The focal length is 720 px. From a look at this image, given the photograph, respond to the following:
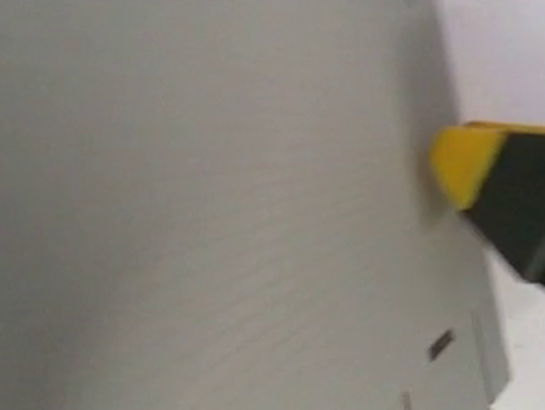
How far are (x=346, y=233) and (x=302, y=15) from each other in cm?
6.9

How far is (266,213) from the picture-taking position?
183mm

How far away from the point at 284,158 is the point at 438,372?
13.1 cm

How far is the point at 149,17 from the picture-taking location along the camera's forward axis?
0.154 meters

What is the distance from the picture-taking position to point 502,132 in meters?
0.265

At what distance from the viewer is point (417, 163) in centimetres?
29.7

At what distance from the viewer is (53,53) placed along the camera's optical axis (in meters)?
0.125

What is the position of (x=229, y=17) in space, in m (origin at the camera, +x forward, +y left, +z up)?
(0.185, 0.011, 0.048)

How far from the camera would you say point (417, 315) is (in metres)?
0.269

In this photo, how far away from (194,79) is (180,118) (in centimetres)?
1.3

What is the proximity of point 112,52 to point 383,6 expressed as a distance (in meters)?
0.178

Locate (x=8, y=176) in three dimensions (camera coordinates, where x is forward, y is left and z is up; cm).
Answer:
(11.0, 4.0, 0.4)

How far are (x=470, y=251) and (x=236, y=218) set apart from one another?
19.9 cm

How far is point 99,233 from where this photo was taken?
0.127 metres

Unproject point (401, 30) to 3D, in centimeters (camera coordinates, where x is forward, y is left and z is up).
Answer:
(30.7, -5.5, 7.4)

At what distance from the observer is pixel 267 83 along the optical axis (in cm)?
19.6

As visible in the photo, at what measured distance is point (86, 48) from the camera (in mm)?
134

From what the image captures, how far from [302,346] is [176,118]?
0.071m
